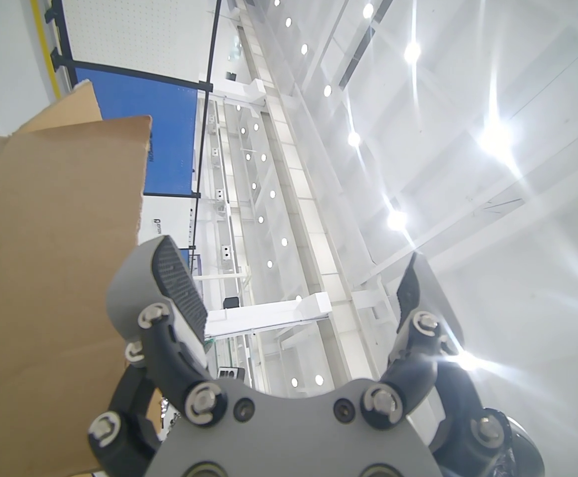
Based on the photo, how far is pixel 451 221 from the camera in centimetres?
423.0

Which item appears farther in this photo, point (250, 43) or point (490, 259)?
point (250, 43)

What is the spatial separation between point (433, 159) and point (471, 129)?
0.759 meters

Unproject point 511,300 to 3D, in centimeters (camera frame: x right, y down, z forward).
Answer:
(336.7, 94.4, 332.6)

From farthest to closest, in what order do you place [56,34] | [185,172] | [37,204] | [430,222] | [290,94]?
[290,94]
[430,222]
[185,172]
[56,34]
[37,204]

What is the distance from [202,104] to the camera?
222.0cm

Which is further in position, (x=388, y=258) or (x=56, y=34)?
(x=388, y=258)

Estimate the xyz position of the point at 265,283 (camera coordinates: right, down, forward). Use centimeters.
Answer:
(-79.7, 157.4, 828.5)

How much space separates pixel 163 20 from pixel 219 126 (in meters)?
8.145

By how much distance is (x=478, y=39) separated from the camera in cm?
347.1

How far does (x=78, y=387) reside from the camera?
10.1 cm

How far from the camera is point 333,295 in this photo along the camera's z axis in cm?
662.8

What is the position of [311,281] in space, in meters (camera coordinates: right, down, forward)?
(0.694, 1.283, 7.045)

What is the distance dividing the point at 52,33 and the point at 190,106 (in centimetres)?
101.2

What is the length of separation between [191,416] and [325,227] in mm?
7112

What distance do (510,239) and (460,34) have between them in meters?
3.583

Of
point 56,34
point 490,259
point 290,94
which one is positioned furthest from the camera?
point 290,94

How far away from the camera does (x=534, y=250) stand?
3.051 metres

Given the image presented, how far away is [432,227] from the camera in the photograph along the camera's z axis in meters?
4.537

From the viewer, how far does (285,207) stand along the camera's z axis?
7608 mm

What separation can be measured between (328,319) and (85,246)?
7.101 meters

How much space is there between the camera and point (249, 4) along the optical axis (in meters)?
9.192
